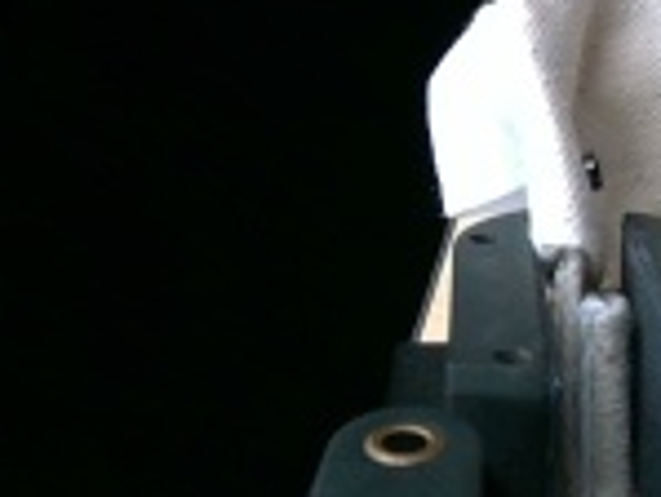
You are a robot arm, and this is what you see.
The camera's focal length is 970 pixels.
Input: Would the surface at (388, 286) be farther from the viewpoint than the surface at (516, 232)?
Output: Yep.
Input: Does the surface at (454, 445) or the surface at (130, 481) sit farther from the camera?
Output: The surface at (130, 481).
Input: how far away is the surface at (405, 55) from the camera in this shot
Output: About 140 centimetres.
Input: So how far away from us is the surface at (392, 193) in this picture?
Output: About 138 centimetres.
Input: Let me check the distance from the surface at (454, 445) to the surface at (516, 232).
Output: About 4 centimetres.
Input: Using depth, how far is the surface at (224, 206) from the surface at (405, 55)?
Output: About 36 centimetres.
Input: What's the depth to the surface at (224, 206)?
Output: About 125 centimetres.
